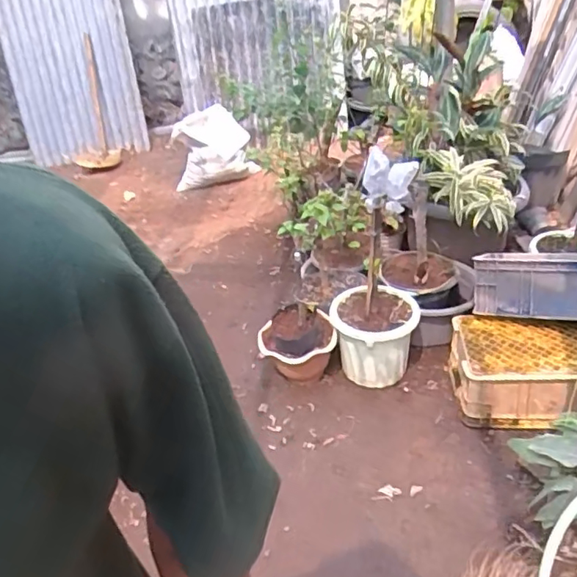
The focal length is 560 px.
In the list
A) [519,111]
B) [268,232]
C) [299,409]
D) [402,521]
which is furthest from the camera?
[268,232]

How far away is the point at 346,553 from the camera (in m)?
1.34

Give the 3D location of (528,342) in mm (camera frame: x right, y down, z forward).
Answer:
(692, 155, 1609)

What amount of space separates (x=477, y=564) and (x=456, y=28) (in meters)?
2.40

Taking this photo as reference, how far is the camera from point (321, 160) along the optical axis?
275.2 cm

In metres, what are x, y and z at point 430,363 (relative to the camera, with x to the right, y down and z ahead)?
(0.454, 0.238, 1.787)

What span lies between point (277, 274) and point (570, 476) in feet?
4.79

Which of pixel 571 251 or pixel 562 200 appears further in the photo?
pixel 562 200

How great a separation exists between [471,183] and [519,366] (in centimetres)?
61.6

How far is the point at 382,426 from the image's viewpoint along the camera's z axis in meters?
1.64

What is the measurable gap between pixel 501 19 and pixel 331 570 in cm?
233.9

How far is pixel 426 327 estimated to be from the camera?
1812mm

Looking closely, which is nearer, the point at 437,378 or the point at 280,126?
the point at 437,378

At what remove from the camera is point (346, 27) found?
232.0 cm

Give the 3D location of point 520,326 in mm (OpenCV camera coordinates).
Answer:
(680, 111, 1641)

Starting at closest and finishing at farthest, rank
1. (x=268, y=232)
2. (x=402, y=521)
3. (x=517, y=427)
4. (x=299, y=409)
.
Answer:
(x=402, y=521) → (x=517, y=427) → (x=299, y=409) → (x=268, y=232)

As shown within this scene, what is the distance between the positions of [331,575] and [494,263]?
99.1cm

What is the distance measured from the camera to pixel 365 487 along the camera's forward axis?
4.819ft

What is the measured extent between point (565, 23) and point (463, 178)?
994mm

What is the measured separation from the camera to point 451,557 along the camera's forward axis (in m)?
1.28

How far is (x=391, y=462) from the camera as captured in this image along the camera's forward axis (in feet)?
5.02

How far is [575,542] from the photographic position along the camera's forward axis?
1.18m
